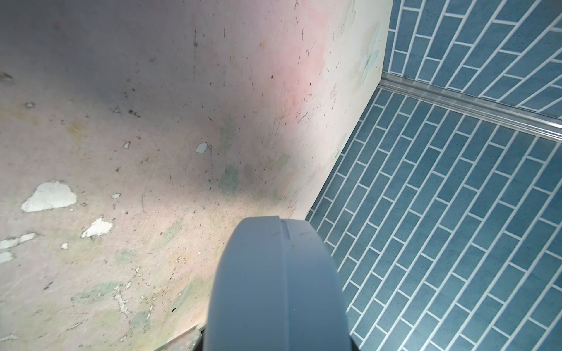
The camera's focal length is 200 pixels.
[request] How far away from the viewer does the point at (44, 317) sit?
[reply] About 13.7 cm.
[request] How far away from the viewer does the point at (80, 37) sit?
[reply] About 9.3 cm.
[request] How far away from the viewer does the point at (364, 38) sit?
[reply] About 36.6 cm.
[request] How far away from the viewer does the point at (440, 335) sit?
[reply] About 54.3 cm.
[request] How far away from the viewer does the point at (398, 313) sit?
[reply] About 58.9 cm.
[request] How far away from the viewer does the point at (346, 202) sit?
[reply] About 68.6 cm.
